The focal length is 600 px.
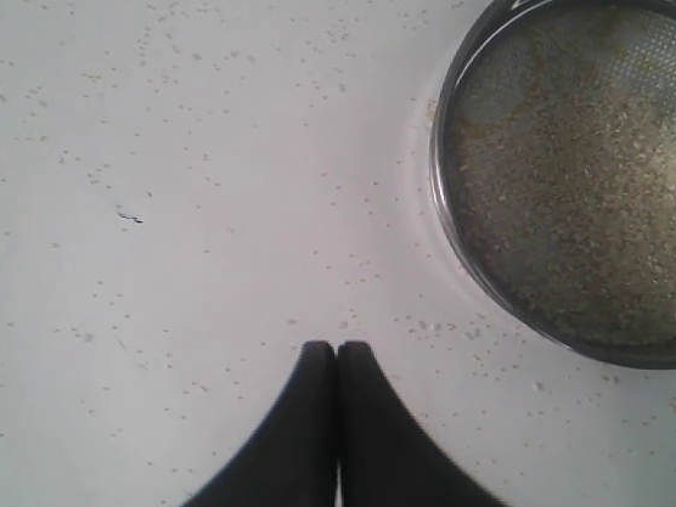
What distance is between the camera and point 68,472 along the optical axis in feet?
1.074

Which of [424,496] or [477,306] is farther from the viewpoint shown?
[477,306]

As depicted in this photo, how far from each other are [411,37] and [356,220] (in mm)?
110

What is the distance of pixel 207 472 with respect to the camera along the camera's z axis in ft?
1.081

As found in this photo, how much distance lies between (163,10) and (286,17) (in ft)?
0.230

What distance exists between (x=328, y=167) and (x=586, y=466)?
0.706 feet

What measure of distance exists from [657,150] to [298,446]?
33.0cm

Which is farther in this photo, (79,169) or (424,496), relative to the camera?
(79,169)

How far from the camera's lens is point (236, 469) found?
0.246 ft

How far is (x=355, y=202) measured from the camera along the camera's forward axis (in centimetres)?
33.6

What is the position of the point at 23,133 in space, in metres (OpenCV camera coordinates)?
(-0.176, -0.067, 0.332)

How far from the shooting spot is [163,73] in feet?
1.099

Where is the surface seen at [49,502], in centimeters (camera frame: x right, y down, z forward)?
(-15.4, 13.3, 32.7)

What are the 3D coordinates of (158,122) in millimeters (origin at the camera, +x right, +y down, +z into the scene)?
(-101, -74, 334)

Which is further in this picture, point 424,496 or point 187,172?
point 187,172

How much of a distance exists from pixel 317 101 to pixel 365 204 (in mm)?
65

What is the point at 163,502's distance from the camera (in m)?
0.329

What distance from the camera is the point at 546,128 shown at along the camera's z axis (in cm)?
34.0

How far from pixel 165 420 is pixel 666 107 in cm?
32.9

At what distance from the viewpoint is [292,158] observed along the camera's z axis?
33.6 centimetres

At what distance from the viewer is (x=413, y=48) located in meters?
0.340
